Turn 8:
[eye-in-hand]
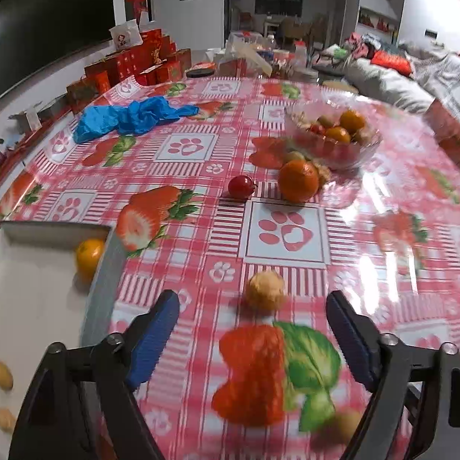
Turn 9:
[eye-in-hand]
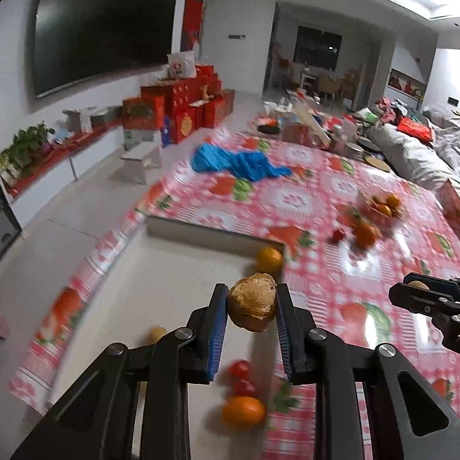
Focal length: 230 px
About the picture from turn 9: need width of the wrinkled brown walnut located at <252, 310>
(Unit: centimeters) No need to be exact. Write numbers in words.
two centimetres
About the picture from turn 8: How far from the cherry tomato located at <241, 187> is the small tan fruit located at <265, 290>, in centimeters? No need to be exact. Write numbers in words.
ten centimetres
